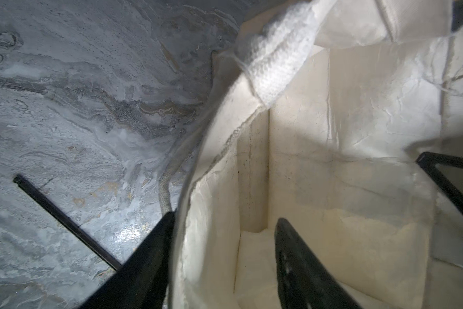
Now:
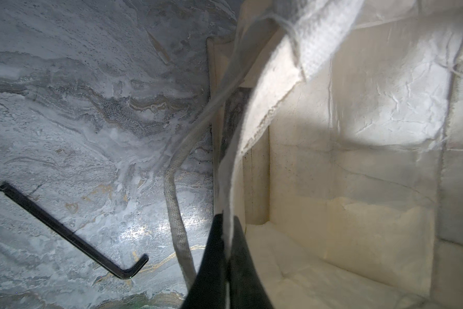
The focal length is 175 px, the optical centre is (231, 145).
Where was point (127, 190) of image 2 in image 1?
[132, 188]
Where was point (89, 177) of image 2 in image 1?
[97, 174]
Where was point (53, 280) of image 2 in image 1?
[56, 271]
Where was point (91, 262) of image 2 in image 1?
[93, 256]
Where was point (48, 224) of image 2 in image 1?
[55, 217]
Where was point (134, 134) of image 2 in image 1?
[142, 136]
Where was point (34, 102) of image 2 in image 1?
[52, 101]
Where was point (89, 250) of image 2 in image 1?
[93, 244]
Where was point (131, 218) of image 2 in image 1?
[134, 216]
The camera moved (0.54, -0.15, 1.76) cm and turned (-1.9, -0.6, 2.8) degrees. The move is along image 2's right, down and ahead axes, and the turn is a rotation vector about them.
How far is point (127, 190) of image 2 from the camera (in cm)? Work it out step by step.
Match in image 1: (132, 188)
Lens distortion: small
Corrected for the turn = (132, 188) rotated by (1.9, 0.6, -2.8) degrees = (137, 186)
Parallax in x = 137 − 127 = 10 px
Pixels from centre = 137 − 231 = -94 px
Depth = (focal length × move right − pixels from centre × move ahead) / parallax = (175 × 0.54 − (-94) × 1.76) / 10 = (94.5 − (-165.44)) / 10 = 259.94 / 10 = 26.0 cm
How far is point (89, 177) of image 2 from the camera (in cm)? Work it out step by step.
Match in image 1: (97, 174)
Lens distortion: small
Corrected for the turn = (97, 174) rotated by (1.9, 0.6, -2.8) degrees = (102, 174)
Parallax in x = 102 − 89 = 13 px
Pixels from centre = 102 − 231 = -129 px
Depth = (focal length × move right − pixels from centre × move ahead) / parallax = (175 × 0.54 − (-129) × 1.76) / 13 = (94.5 − (-227.04)) / 13 = 321.54 / 13 = 24.7 cm
